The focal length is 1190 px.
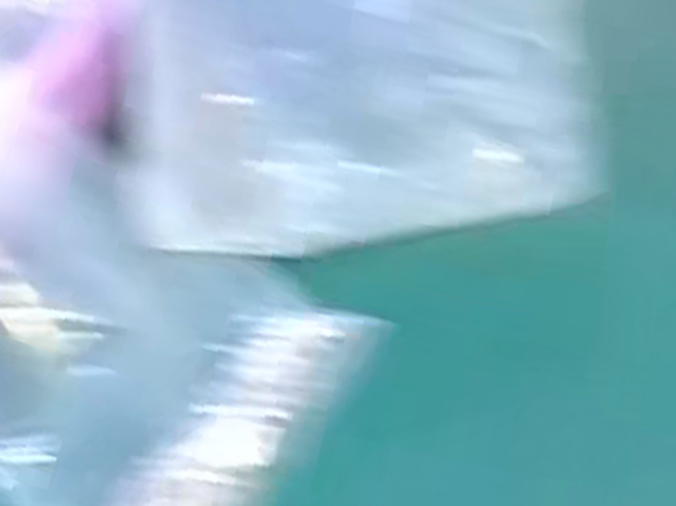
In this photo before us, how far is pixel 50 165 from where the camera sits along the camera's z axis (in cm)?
44.9

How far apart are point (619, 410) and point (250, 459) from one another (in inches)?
6.62

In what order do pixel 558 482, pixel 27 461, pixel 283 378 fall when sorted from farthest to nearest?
pixel 558 482, pixel 283 378, pixel 27 461

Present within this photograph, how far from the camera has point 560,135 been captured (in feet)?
1.613

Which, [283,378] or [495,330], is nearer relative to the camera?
[283,378]

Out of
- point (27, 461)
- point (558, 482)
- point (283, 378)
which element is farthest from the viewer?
point (558, 482)

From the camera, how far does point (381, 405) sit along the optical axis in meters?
0.495

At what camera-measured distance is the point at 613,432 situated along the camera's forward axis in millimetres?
491

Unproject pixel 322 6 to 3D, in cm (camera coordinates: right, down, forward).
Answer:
(-0.6, -9.8, 47.1)

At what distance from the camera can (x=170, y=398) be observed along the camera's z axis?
42.7 centimetres

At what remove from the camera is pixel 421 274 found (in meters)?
0.497

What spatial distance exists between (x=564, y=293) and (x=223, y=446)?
16.8cm

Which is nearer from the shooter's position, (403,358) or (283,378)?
(283,378)

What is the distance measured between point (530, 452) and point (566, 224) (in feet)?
0.316

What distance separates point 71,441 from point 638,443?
9.02 inches

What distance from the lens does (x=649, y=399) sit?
490mm

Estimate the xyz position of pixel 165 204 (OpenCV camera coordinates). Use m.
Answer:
(-0.063, -0.018, 0.441)

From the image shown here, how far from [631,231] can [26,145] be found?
24.6cm

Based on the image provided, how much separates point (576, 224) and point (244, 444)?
0.176 meters

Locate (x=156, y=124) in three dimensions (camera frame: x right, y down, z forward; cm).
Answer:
(-6.9, -4.9, 45.3)

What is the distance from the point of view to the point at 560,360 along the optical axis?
49.9 cm

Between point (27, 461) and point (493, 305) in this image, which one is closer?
point (27, 461)

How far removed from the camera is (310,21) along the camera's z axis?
0.471 m
